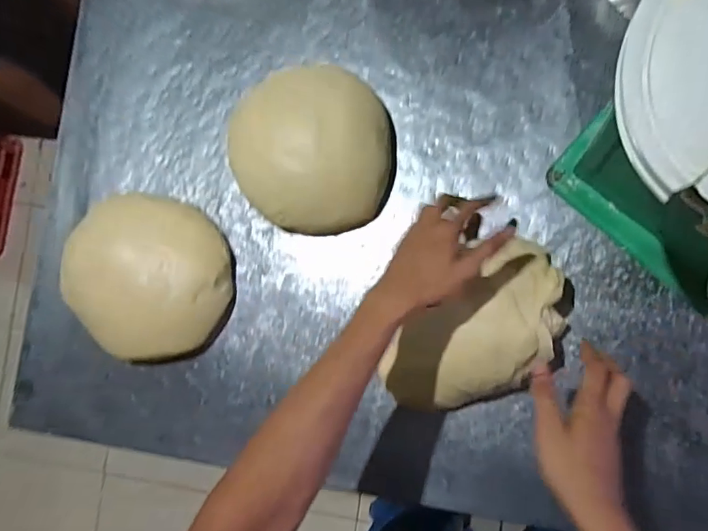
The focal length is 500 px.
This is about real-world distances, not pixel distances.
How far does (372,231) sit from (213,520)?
0.37 meters

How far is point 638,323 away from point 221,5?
669 millimetres

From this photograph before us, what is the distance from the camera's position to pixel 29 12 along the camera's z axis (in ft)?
5.25

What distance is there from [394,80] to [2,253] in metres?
1.58

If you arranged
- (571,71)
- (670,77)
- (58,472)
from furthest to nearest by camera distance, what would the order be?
(58,472)
(571,71)
(670,77)

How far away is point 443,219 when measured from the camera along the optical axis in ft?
1.65

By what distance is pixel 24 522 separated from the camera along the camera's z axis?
1455 millimetres

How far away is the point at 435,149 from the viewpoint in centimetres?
62.4

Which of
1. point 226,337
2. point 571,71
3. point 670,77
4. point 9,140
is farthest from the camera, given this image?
point 9,140

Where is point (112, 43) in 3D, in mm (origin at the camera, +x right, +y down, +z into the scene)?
(-320, -298, 736)

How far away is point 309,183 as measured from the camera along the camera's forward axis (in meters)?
0.60

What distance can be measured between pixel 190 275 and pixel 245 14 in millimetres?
359

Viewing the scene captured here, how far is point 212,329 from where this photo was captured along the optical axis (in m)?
0.65

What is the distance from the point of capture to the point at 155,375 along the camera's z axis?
0.67m

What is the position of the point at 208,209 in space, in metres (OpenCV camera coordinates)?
(-0.185, -0.071, 0.683)

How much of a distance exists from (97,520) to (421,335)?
138.7 cm

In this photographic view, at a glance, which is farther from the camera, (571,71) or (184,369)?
(184,369)

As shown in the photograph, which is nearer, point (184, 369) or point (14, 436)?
point (184, 369)

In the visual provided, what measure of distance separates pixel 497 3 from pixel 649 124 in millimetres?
380

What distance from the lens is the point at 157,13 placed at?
2.394 ft

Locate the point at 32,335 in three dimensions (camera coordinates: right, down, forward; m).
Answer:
(-0.417, 0.093, 0.711)

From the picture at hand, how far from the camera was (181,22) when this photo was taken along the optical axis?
72.1 centimetres

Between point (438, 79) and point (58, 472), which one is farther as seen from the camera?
point (58, 472)
